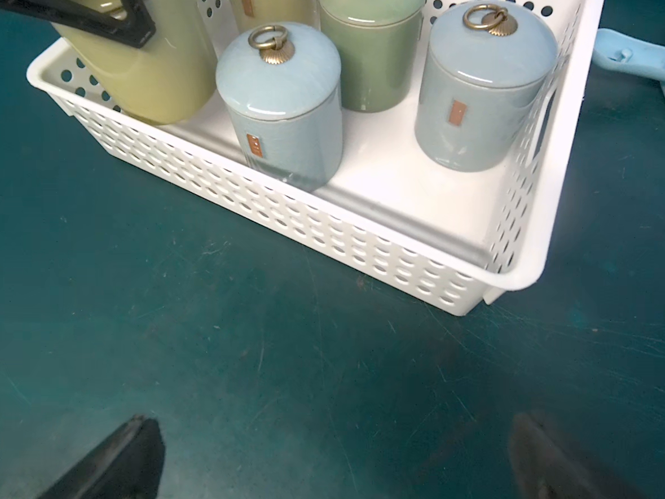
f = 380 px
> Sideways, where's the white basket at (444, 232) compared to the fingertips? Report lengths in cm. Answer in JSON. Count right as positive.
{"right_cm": 8.1}
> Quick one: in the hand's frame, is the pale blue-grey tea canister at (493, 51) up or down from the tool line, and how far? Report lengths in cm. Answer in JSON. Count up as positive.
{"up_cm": 7.4}
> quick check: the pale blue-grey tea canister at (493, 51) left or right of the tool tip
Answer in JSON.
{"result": "right"}
